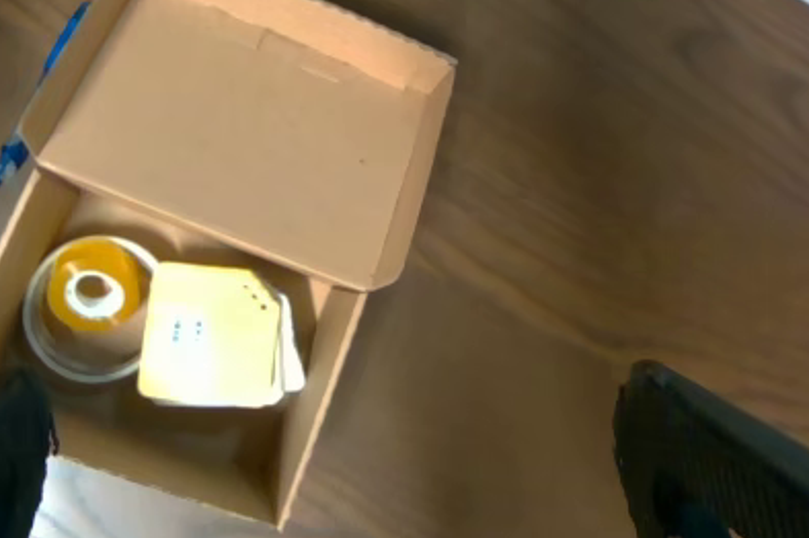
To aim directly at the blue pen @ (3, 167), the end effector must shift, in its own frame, down.
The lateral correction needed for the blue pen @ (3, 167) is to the left.
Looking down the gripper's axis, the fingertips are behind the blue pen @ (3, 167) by 13 in.
